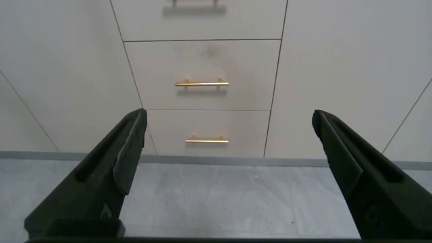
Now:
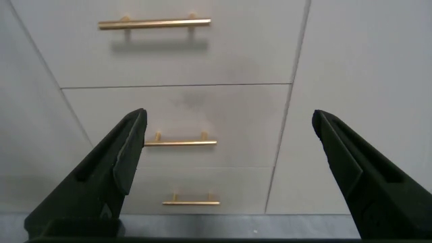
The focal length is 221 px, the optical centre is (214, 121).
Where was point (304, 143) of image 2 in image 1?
[292, 90]
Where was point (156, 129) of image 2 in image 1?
[185, 76]
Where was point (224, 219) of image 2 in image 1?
[231, 162]
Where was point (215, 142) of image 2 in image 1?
[228, 84]
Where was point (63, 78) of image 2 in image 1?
[130, 33]
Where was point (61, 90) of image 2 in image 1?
[124, 43]
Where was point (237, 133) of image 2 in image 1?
[243, 80]
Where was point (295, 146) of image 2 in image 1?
[285, 92]
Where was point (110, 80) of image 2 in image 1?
[159, 35]
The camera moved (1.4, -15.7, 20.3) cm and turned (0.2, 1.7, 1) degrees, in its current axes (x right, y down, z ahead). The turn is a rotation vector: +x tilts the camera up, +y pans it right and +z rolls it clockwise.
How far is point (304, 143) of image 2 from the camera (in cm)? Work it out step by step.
Same point in image 1: (292, 90)
Lens distortion: small
With the camera's turn undone = (292, 90) rotated by (-0.2, -1.7, -1) degrees = (284, 90)
Shift in y = 90 - 143 = -53 px
Pixels from centre = 90 - 121 = -31 px
Depth = (focal length × move down - pixels from centre × move ahead) / shift = (221 × (-15.7) - (-31) × 20.3) / (-53) = (-3469.7 - (-629.3)) / (-53) = -2840.4 / (-53) = 53.6 cm
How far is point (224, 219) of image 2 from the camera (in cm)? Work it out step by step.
Same point in image 1: (231, 162)
Lens distortion: small
With the camera's turn undone = (231, 162) rotated by (-0.2, -1.7, -1) degrees = (225, 162)
Shift in y = 162 - 219 = -57 px
Pixels from centre = 162 - 121 = 41 px
Depth = (focal length × move down - pixels from centre × move ahead) / shift = (221 × (-15.7) - 41 × 20.3) / (-57) = (-3469.7 - 832.3) / (-57) = -4302 / (-57) = 75.5 cm
